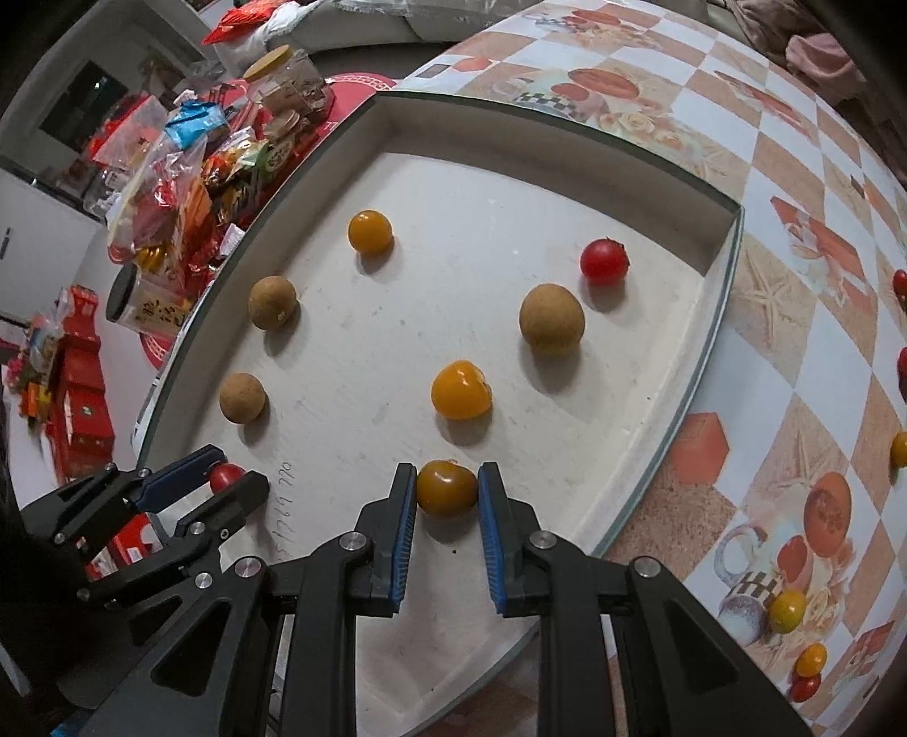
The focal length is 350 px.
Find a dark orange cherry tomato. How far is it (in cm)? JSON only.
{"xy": [446, 488], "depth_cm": 11.2}
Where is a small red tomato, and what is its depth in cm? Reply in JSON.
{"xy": [604, 259], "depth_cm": 11.9}
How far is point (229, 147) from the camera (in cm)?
44.7
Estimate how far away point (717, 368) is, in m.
0.116
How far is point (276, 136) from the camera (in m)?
0.441
